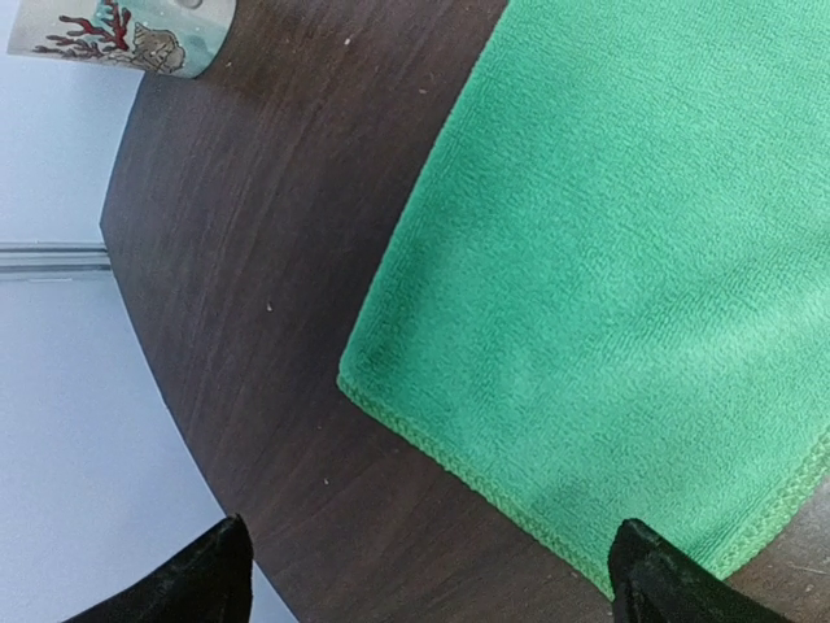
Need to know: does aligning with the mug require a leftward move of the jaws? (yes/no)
yes

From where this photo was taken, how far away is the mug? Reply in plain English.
Relative to the camera, the mug sits at a depth of 0.199 m.

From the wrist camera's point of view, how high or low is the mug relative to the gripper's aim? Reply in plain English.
According to the wrist camera, the mug sits relative to the claw's center line at 0.167 m up.

